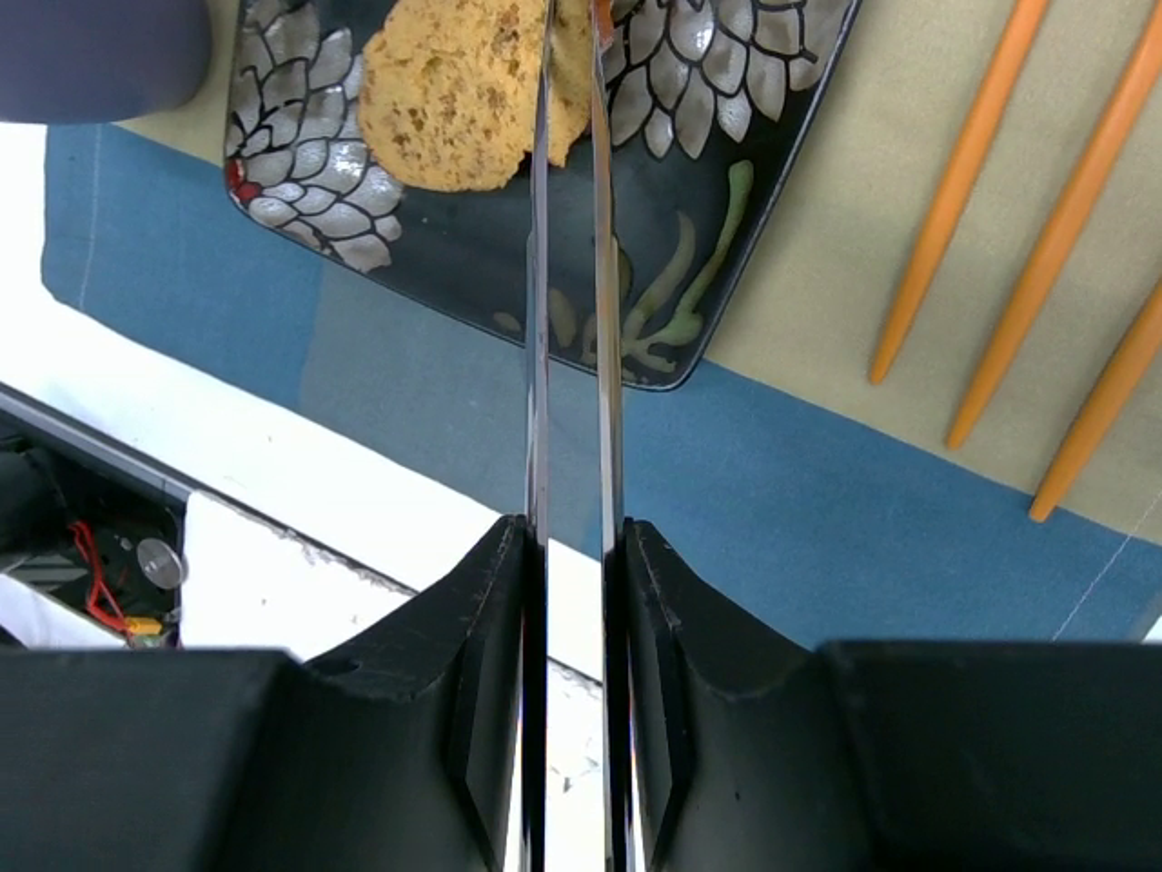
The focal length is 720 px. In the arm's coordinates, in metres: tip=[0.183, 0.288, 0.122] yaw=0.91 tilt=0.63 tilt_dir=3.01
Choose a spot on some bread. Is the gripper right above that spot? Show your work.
Bread: at (454, 64)
Going straight down, the gripper lands at: (692, 392)
Error right in the image ≈ -0.065 m
Error up in the image ≈ 0.103 m
Image right, in the arm's axes = (cos(yaw), sin(yaw)) = (cos(0.91), sin(0.91)) = (0.614, 0.790)
Image up, in the arm's axes = (-sin(yaw), cos(yaw)) = (-0.790, 0.614)
Move = error right * image right + error up * image up = -0.065 * (0.614, 0.790) + 0.103 * (-0.790, 0.614) = (-0.121, 0.012) m
New position = tip + move = (0.183, 0.288) + (-0.121, 0.012) = (0.062, 0.300) m
Length of the move = sqrt((-0.121)^2 + 0.012^2) = 0.122 m
Lined up (within 0.02 m)? 0.122 >= 0.02, so no
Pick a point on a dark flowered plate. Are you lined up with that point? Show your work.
Dark flowered plate: at (716, 80)
Going straight down, the gripper lands at: (692, 392)
Error right in the image ≈ 0.006 m
Error up in the image ≈ 0.098 m
Image right, in the arm's axes = (cos(yaw), sin(yaw)) = (cos(0.91), sin(0.91)) = (0.614, 0.790)
Image up, in the arm's axes = (-sin(yaw), cos(yaw)) = (-0.790, 0.614)
Move = error right * image right + error up * image up = 0.006 * (0.614, 0.790) + 0.098 * (-0.790, 0.614) = (-0.074, 0.065) m
New position = tip + move = (0.183, 0.288) + (-0.074, 0.065) = (0.109, 0.353) m
Length of the move = sqrt((-0.074)^2 + 0.065^2) = 0.098 m
Lined up (within 0.02 m)? 0.098 >= 0.02, so no
